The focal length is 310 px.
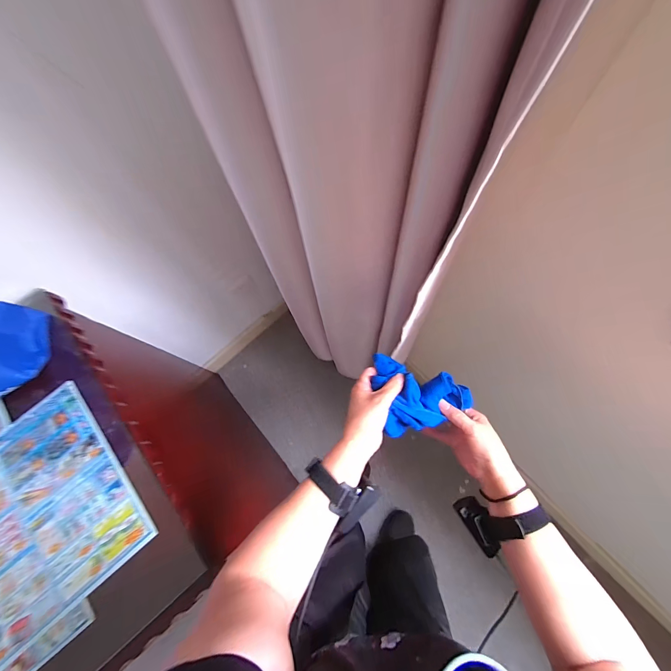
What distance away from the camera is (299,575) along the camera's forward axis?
0.33 m

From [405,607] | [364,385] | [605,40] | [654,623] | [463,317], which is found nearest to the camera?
[605,40]

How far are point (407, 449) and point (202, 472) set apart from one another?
2.355 ft

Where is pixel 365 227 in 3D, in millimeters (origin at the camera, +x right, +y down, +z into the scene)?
(38, -138, 391)

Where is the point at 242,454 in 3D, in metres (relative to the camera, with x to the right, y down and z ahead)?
(-0.338, 0.432, 1.108)

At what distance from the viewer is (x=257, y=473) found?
1099mm

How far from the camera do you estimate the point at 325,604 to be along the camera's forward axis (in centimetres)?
50.2

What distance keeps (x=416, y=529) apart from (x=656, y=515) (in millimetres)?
710

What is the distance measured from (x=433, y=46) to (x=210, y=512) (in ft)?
3.83

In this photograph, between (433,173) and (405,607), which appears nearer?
(433,173)

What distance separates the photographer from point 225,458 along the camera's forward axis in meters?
1.07

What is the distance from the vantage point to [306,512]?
358 millimetres

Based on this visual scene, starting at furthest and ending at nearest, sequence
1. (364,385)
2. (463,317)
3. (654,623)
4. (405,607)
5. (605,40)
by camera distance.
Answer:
(654,623)
(463,317)
(405,607)
(364,385)
(605,40)

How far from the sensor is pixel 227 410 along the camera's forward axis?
1.18 metres

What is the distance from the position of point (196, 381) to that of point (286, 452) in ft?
1.48

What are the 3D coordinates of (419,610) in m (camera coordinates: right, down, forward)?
(0.147, 0.480, 0.532)

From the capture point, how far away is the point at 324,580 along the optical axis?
0.53 m

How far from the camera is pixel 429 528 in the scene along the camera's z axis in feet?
3.51

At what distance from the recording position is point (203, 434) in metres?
1.08

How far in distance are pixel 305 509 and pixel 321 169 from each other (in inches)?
14.76

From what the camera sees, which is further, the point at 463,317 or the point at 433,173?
the point at 463,317

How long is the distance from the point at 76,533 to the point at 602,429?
913mm

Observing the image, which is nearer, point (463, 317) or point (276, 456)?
point (463, 317)
